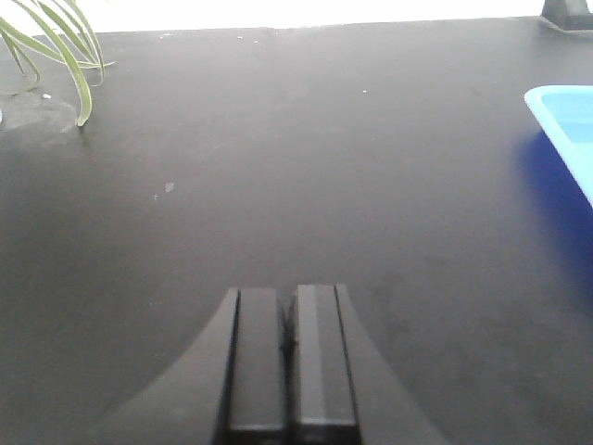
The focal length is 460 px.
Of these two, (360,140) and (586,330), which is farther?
(360,140)

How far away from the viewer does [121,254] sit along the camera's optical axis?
1.090ft

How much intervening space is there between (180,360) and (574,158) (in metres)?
0.358

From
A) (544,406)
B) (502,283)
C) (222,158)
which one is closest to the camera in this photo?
(544,406)

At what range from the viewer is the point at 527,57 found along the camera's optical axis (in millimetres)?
610

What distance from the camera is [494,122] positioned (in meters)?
0.462

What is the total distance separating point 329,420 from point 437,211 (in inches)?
11.89

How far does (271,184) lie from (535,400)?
0.242 metres

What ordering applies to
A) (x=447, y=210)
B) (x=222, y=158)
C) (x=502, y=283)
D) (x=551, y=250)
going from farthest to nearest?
(x=222, y=158)
(x=447, y=210)
(x=551, y=250)
(x=502, y=283)

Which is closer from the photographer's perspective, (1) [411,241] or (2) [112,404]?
(2) [112,404]

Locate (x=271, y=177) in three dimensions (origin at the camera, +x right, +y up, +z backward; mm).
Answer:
(-14, 22, -404)

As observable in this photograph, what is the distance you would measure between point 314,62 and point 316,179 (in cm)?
28.5

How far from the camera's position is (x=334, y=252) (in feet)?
1.059

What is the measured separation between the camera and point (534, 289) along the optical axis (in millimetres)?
286

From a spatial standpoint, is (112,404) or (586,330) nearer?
(112,404)

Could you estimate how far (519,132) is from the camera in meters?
0.442

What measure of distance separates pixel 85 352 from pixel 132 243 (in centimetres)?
9.3

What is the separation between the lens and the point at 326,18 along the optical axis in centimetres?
79.4

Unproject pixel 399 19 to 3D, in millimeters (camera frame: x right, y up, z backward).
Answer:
(194, 313, -789)

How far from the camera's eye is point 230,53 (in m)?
0.673

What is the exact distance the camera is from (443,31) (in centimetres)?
72.7

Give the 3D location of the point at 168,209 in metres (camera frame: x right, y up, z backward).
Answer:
(-0.096, -0.007, -0.372)

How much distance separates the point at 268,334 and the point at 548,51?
0.677m
